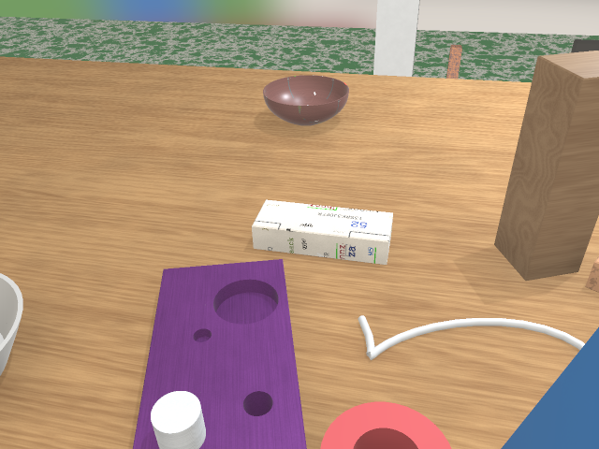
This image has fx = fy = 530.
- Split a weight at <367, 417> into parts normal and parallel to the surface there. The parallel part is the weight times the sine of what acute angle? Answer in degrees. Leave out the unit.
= 0
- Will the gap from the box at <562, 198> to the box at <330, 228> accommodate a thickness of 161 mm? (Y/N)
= N
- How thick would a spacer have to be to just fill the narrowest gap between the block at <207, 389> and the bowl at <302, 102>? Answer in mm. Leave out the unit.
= 237
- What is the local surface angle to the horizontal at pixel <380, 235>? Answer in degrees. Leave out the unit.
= 1
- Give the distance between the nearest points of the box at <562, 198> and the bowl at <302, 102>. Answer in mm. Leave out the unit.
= 236
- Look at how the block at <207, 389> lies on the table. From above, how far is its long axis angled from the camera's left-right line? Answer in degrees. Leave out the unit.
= 84
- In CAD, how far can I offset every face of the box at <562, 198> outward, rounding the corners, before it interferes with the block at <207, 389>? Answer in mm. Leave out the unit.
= 164
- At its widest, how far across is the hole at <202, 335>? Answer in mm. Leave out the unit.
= 11
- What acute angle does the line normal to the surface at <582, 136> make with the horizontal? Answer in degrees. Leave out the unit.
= 0
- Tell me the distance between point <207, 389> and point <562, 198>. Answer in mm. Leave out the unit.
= 243
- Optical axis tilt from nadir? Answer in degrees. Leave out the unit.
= 55
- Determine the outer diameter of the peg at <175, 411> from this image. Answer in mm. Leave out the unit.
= 23
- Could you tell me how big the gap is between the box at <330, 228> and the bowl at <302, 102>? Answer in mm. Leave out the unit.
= 163
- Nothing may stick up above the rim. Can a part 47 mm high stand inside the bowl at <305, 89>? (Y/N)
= N
